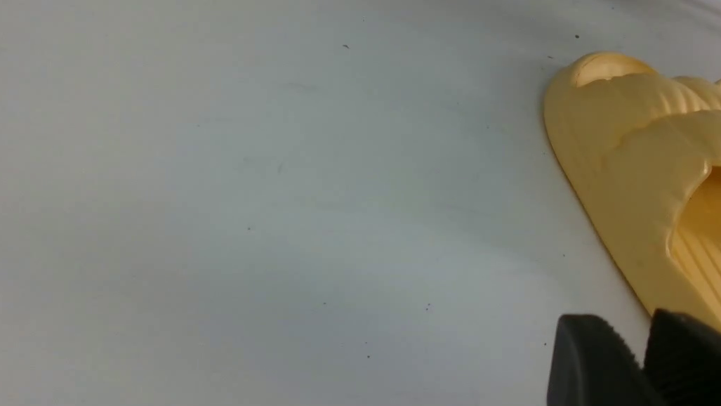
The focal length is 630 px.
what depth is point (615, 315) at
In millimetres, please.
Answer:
274
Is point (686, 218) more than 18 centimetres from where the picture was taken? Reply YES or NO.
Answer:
YES
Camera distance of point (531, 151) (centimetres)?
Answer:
33.1
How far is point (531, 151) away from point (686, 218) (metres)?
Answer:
0.081
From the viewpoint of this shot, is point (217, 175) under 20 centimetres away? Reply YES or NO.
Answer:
NO
